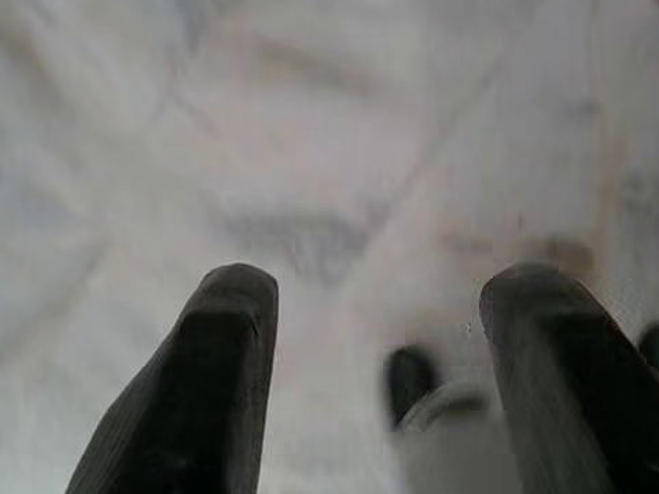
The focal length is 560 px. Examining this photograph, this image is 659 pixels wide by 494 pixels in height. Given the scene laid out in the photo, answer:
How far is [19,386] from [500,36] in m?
0.74

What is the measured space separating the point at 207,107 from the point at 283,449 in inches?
16.92

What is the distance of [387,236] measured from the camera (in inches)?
26.24

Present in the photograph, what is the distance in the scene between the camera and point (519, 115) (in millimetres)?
658

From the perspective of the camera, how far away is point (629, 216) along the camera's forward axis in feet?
2.10

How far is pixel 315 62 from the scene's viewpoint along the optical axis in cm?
68.5

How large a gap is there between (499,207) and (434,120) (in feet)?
0.43

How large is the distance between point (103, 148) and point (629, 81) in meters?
0.65

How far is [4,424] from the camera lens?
2.324 feet

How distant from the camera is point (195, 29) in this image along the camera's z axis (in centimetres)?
70.4

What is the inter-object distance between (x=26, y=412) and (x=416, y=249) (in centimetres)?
53.3

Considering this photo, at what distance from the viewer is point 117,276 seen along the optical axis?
69.9cm

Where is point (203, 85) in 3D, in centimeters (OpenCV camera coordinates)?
(-15.7, -20.2, 69.9)

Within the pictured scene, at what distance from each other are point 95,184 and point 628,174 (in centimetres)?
65.2

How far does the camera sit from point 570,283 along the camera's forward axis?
89mm

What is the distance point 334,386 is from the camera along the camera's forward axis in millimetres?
662

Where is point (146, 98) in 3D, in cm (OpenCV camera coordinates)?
(-23.2, -18.8, 70.8)

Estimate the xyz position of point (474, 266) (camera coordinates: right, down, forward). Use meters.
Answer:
(0.173, 0.024, 0.656)
